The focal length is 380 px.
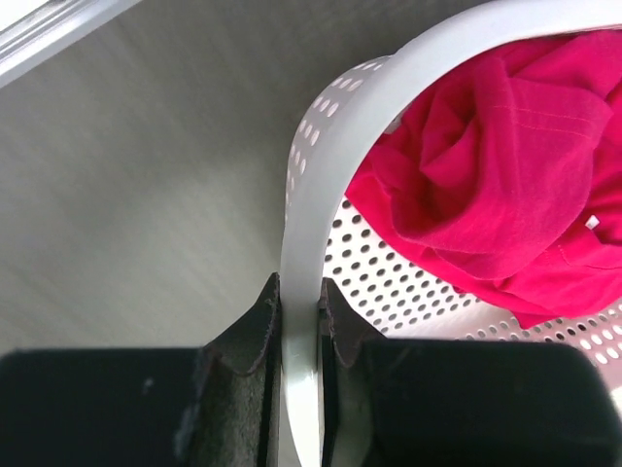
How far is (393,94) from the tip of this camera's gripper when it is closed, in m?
0.076

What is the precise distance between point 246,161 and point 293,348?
4.72 inches

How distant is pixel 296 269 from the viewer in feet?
0.390

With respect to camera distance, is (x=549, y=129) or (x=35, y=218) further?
(x=35, y=218)

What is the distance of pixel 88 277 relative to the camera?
0.224 meters

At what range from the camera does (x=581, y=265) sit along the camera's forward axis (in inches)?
7.93

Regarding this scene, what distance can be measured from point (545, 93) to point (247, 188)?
0.497 feet

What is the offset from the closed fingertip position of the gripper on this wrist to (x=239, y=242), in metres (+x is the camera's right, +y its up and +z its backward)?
(-0.042, 0.014, -0.089)

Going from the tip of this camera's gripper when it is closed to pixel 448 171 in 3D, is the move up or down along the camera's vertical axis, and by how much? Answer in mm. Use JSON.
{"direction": "up", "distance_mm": 47}

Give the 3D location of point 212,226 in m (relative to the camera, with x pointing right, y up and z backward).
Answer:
(-0.059, 0.006, -0.227)

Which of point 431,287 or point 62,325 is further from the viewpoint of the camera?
point 431,287

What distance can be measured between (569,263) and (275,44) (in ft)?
0.620

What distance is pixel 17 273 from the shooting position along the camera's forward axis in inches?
8.31

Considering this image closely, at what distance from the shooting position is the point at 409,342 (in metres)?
0.035

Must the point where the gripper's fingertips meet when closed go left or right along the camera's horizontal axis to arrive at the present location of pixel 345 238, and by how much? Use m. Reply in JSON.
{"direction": "right", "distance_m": 0.023}

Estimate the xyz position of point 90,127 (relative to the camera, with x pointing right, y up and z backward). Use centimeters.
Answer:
(-10.8, 5.2, -18.4)

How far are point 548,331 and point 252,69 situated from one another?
280 mm

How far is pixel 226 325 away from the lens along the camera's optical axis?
26.9cm

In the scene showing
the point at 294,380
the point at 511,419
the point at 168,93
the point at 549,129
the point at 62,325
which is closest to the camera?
the point at 511,419

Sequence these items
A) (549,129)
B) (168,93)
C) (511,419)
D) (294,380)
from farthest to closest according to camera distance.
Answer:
(168,93) > (549,129) > (294,380) > (511,419)

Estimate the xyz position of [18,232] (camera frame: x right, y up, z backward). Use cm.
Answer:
(-15.5, 0.2, -20.0)

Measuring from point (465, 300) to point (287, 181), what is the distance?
6.67 inches

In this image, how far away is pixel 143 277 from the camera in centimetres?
23.3

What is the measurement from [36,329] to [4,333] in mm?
17

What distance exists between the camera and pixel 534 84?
0.151 metres

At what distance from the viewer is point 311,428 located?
139 mm

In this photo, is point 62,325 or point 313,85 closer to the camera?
point 313,85
